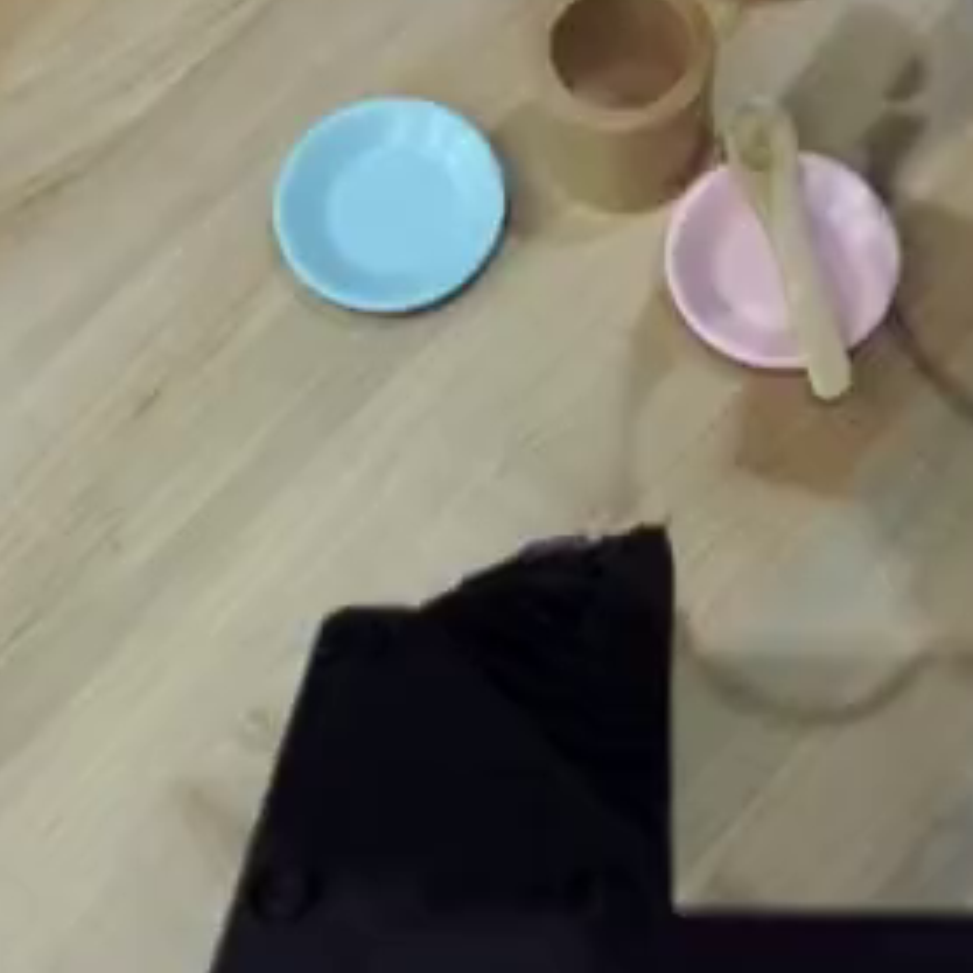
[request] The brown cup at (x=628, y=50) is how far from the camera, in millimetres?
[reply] 428 millimetres
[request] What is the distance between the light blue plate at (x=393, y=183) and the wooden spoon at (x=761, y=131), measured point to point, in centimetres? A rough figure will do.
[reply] 13 centimetres
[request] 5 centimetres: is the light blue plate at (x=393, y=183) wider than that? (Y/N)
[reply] Y
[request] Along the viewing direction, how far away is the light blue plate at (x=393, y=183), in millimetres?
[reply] 445 millimetres
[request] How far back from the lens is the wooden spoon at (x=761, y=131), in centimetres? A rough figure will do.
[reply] 44 centimetres
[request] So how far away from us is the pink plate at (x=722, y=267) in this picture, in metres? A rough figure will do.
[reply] 0.44 metres
